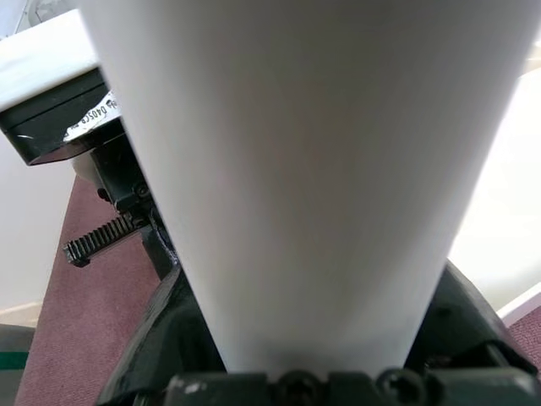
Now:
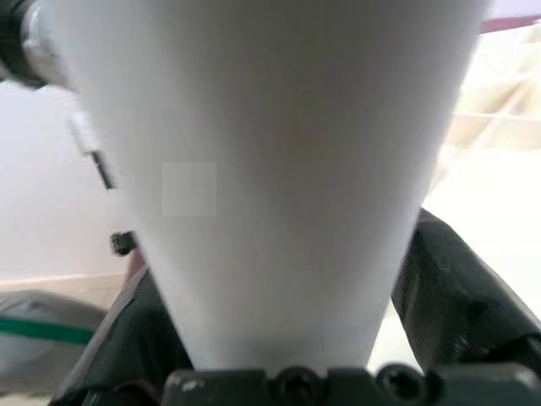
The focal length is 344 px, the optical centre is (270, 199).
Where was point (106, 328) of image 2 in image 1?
on the gripper
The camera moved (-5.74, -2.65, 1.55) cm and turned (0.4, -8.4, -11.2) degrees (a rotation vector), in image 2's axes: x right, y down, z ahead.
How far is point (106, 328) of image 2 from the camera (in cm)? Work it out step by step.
In image 1: it moves with the camera, so can't triangulate
Depth by eye ≈ 6.6 cm
